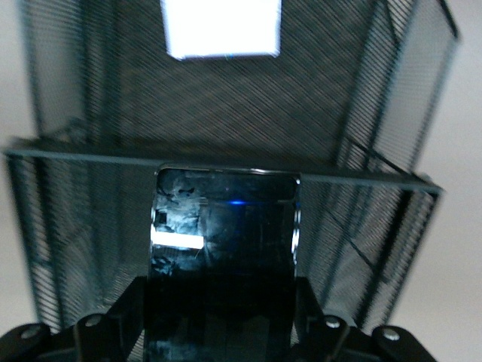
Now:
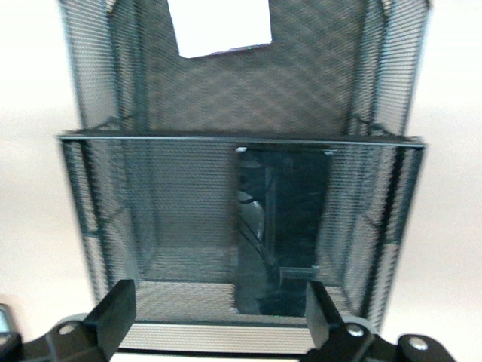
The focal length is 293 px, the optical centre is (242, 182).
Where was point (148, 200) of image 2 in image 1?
[113, 212]
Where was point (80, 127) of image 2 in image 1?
[34, 132]
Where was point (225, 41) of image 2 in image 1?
[224, 45]
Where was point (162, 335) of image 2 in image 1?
out of view
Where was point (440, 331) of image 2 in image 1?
hidden
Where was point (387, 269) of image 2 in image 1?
[380, 312]
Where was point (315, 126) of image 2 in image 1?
[306, 144]
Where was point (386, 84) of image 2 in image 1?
[393, 113]
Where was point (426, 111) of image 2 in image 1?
hidden
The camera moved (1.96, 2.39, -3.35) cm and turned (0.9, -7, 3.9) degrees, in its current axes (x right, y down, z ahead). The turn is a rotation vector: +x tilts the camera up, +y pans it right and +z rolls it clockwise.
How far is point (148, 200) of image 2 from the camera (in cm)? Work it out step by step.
In image 1: (113, 212)
Lens distortion: small
Without the rotation = (113, 212) rotated by (-0.9, 7, -3.9) degrees = (156, 222)
Shift in y = 222 - 200 = 22 px
Pixels from centre = 222 - 182 = 40 px
Depth = (focal length × move down - pixels from centre × move ahead) / shift = (293 × 2.39 - 40 × (-3.35)) / 22 = (700.27 - (-134)) / 22 = 834.27 / 22 = 37.9 cm
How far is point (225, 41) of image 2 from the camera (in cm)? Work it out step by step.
In image 1: (224, 45)
Lens distortion: small
Without the rotation = (224, 45) rotated by (-0.9, 7, -3.9) degrees = (251, 51)
Shift in x = 251 - 225 = 26 px
Pixels from centre = 251 - 242 = 9 px
Depth = (focal length × move right - pixels from centre × move ahead) / shift = (293 × 1.96 - 9 × (-3.35)) / 26 = (574.28 - (-30.15)) / 26 = 604.43 / 26 = 23.2 cm
